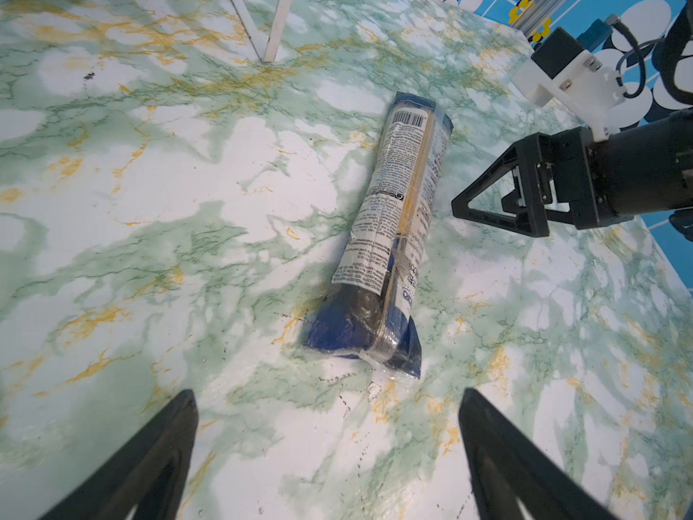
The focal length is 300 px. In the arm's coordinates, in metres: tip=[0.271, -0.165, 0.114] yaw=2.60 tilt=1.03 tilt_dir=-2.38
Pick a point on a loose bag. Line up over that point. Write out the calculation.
Loose bag: at (390, 224)
Where the gripper would land: (252, 407)
Error right in the image ≈ 0.083 m
Error up in the image ≈ 0.114 m
Image right, in the arm's axes = (cos(yaw), sin(yaw)) = (cos(2.60), sin(2.60)) = (-0.857, 0.516)
Image up, in the arm's axes = (-sin(yaw), cos(yaw)) = (-0.516, -0.857)
Move = error right × image right + error up × image up = 0.083 × (-0.857, 0.516) + 0.114 × (-0.516, -0.857) = (-0.130, -0.055) m
New position = tip + move = (0.271, -0.165) + (-0.130, -0.055) = (0.141, -0.220) m
Distance to move = √((-0.130)² + (-0.055)²) = 0.141 m
Lined up already (within 0.02 m)? 0.141 ≥ 0.02, so no
